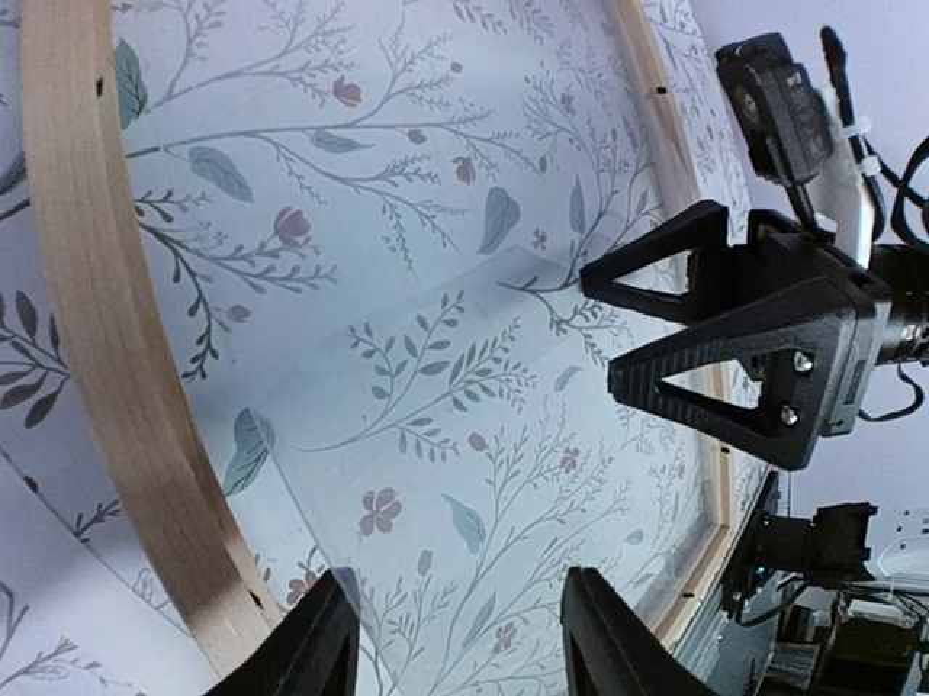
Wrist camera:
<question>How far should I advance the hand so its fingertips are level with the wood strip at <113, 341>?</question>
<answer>0.012 m.</answer>
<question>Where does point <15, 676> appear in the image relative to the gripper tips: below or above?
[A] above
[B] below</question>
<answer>B</answer>
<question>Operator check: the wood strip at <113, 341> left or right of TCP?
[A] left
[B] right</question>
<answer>A</answer>
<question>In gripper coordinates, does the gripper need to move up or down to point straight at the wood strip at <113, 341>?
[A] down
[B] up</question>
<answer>B</answer>
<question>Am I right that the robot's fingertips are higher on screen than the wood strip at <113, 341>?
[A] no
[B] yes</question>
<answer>A</answer>
